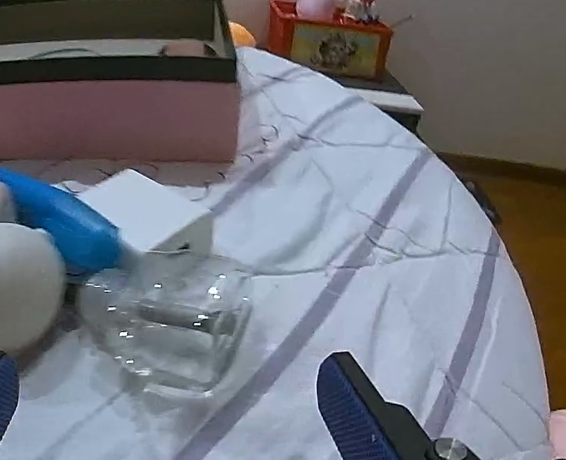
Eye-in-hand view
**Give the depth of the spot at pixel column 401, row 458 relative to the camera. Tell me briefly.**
The camera sees the spot at pixel column 401, row 458 at a depth of 77 millimeters.

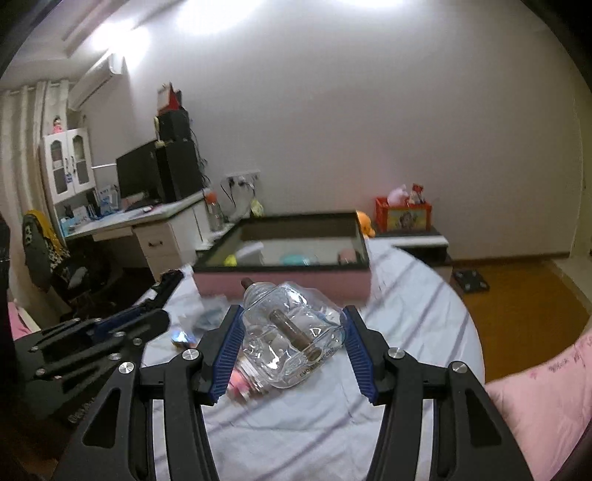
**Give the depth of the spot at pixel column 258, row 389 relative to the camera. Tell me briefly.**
The camera sees the spot at pixel column 258, row 389 at a depth of 191 millimeters.

